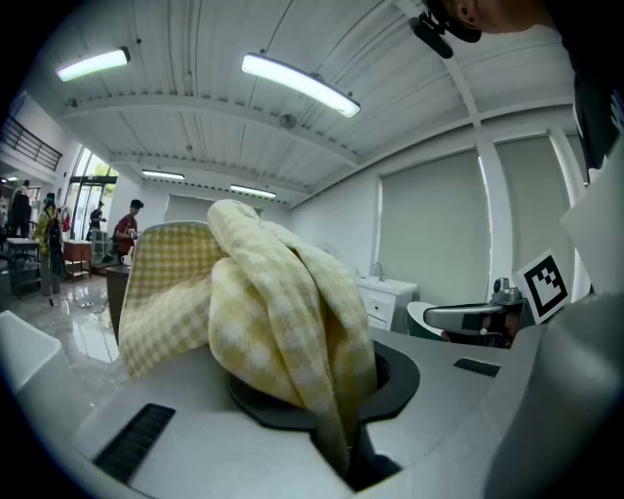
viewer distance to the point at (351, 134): 1.88 m
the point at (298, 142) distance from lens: 2.20 m
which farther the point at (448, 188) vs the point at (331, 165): the point at (331, 165)
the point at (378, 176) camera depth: 2.28 m
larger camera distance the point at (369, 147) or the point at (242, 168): the point at (242, 168)
